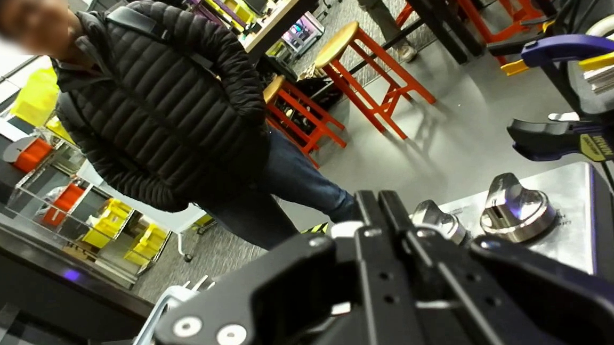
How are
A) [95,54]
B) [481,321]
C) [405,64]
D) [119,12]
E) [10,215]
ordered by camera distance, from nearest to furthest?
[481,321] < [95,54] < [119,12] < [405,64] < [10,215]

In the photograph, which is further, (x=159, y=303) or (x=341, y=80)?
(x=341, y=80)

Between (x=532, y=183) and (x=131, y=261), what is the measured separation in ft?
16.964

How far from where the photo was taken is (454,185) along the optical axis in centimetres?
189.4

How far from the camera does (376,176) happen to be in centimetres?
244.2

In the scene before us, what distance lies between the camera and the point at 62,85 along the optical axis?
43.19 inches

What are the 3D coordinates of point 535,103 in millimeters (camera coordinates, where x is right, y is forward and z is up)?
(1054, 1801, 318)

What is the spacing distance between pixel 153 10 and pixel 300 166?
700mm

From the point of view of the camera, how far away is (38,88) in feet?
10.445

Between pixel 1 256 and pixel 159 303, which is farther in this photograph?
pixel 1 256

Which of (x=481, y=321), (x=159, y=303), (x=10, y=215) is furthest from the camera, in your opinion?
(x=10, y=215)

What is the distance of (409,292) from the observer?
9.0cm

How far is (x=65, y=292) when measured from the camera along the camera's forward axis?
1.251 metres

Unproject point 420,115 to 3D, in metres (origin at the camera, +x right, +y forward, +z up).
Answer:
(0.721, 2.481, 0.360)

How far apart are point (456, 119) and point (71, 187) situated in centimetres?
415.4

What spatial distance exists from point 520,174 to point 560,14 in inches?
50.37

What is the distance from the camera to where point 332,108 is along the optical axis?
3726mm

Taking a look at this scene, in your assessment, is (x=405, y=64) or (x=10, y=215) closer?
(x=405, y=64)

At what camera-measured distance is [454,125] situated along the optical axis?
85.06 inches

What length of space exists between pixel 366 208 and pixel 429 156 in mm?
2131

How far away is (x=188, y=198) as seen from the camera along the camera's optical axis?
4.087ft

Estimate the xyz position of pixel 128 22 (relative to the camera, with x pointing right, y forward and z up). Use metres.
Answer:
(-0.524, 1.157, 0.440)

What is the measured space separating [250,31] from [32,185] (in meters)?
3.107
